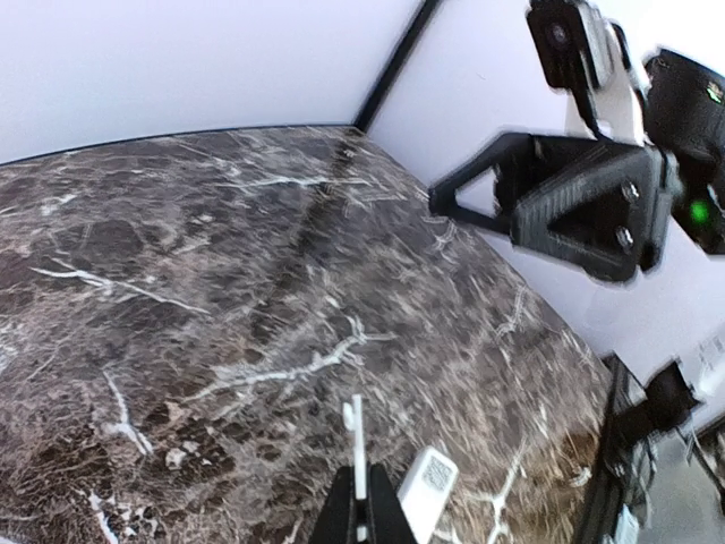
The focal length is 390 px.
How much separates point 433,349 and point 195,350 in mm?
252

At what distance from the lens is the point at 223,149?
1.652ft

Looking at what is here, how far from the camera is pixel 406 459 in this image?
12.22 inches

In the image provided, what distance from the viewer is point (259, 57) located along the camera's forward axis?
516mm

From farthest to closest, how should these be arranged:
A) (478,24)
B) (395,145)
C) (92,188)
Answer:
(395,145), (478,24), (92,188)

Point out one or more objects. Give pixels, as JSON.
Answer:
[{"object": "cover", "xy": [358, 436]}]

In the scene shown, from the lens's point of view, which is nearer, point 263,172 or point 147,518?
point 147,518

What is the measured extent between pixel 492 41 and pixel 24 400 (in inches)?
33.54

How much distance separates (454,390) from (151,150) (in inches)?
18.27

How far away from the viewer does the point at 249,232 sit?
16.43 inches

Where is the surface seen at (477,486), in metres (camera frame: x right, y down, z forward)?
(0.118, 0.201, 0.317)

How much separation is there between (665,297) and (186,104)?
0.873 m

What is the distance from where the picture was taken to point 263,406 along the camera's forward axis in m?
0.289

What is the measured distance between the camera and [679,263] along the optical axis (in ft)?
1.746

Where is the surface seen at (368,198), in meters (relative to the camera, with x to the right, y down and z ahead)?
(0.024, -0.113, 0.584)

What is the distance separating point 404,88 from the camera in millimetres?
773

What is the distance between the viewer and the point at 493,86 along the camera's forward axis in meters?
0.659

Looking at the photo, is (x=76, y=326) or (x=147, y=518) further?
(x=76, y=326)
